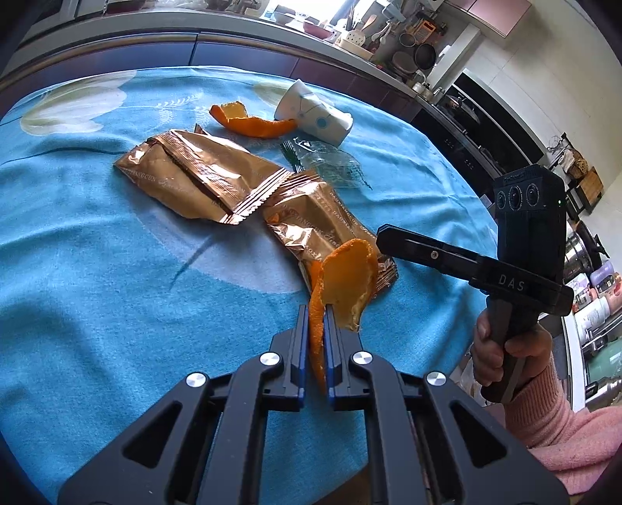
Q: Give me the depth of pixel (362,165). (in cm)
A: That's 26.7 cm.
Q: Depth estimate for pixel (444,206), please. (in cm)
A: 32.2 cm.
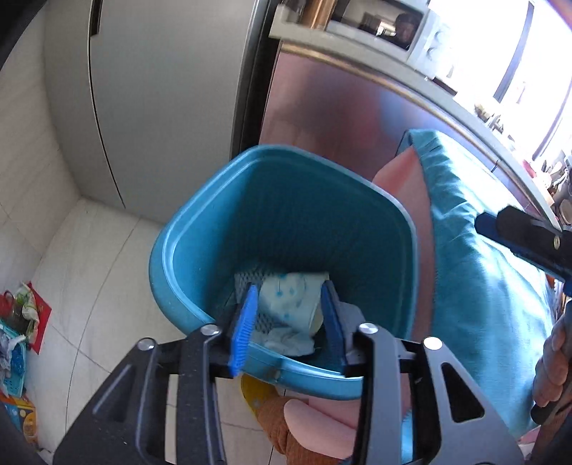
Q: Give me the depth of pixel (161,306). (in cm)
A: That's 10.4 cm.
Q: Depth estimate for pixel (465,171), please. (in cm)
A: 22.0 cm.
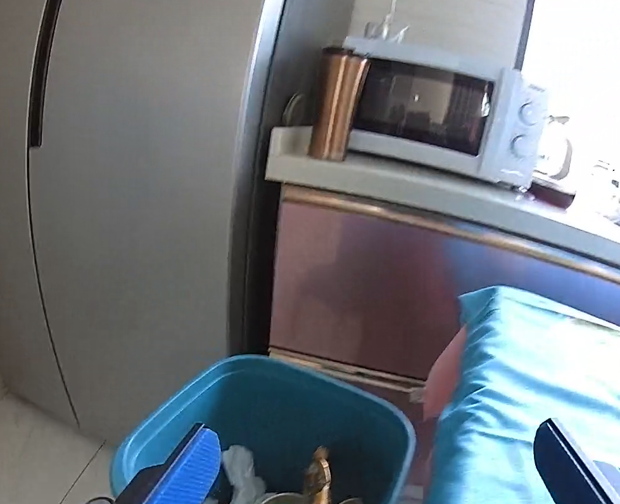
Q: Give me the depth of pixel (165,97). (in cm)
A: That's 55.3 cm.
Q: Depth estimate for pixel (343,88), please. (in cm)
A: 62.3 cm.
